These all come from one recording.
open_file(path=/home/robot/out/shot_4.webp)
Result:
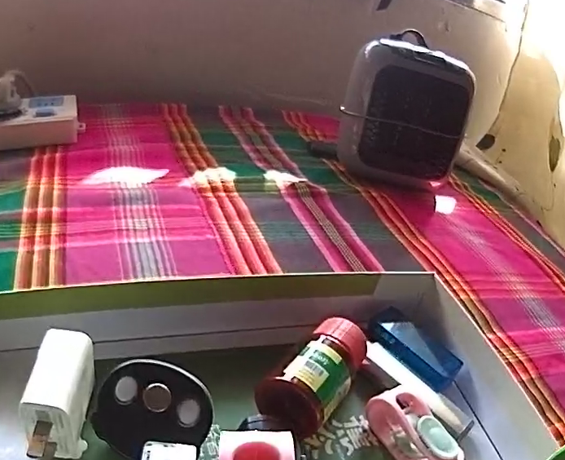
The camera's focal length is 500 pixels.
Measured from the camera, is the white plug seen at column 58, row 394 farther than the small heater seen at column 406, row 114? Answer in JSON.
{"value": false}
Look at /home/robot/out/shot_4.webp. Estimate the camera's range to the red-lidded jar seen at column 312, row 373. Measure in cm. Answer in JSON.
{"value_cm": 19.6}
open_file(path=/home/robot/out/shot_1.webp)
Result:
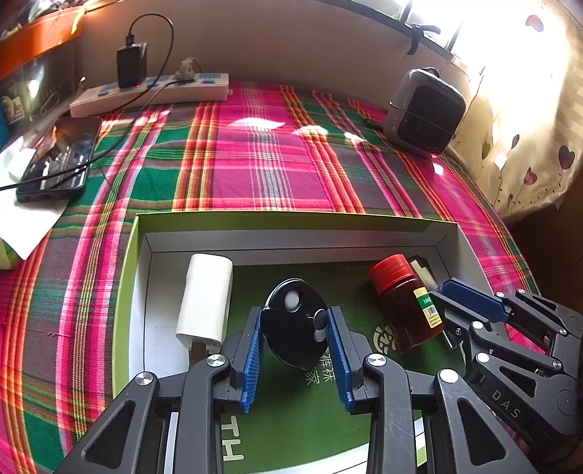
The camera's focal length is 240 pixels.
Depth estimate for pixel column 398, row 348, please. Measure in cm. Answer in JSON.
{"value_cm": 13.4}
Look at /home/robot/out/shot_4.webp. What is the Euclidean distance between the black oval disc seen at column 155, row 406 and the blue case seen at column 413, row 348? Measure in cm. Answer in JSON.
{"value_cm": 13.8}
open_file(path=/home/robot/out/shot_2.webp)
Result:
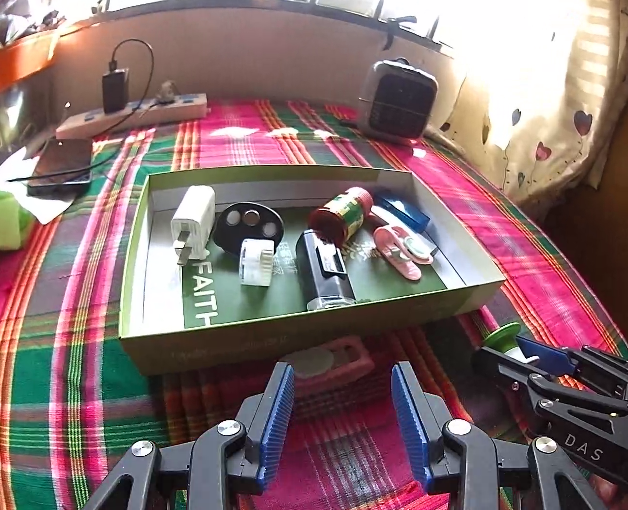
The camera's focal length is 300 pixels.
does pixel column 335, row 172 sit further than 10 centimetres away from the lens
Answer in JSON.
{"value": true}
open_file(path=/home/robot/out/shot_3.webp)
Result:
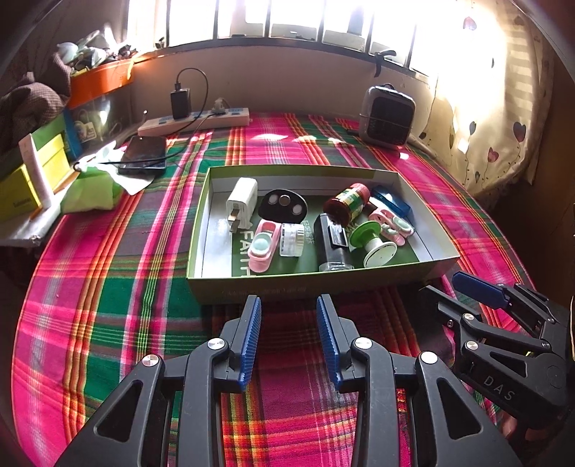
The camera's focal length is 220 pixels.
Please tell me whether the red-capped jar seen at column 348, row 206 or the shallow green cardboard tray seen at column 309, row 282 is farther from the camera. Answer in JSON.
{"value": "red-capped jar"}
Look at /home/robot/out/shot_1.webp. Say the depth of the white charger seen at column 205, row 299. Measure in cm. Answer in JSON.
{"value_cm": 9.4}
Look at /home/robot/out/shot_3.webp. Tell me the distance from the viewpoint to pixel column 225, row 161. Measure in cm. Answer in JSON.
{"value_cm": 30.4}
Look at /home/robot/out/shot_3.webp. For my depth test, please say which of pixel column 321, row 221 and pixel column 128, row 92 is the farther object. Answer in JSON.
{"value": "pixel column 128, row 92"}
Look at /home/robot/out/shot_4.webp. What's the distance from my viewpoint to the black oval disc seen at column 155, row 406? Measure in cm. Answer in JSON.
{"value_cm": 17.5}
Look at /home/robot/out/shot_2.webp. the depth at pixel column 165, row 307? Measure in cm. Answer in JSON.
{"value_cm": 15.8}
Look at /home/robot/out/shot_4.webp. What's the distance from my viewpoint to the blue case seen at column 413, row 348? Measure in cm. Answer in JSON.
{"value_cm": 24.9}
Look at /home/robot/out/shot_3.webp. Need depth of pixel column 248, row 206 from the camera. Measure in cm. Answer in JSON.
{"value_cm": 19.5}
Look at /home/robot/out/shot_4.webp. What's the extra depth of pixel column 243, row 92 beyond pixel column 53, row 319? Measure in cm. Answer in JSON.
{"value_cm": 39.2}
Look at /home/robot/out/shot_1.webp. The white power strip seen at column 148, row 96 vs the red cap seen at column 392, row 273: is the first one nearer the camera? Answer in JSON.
{"value": false}
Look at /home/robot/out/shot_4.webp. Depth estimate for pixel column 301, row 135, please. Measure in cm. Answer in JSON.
{"value_cm": 54.8}
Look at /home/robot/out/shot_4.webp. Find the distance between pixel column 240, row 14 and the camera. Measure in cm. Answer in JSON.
{"value_cm": 55.9}
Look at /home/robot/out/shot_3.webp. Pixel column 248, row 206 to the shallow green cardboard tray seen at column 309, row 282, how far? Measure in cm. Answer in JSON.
{"value_cm": 9.1}
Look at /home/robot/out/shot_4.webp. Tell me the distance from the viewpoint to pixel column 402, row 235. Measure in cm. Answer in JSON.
{"value_cm": 39.6}
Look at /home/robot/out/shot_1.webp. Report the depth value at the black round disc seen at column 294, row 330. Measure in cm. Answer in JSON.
{"value_cm": 10.6}
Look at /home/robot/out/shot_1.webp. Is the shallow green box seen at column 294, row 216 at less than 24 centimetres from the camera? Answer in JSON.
{"value": true}
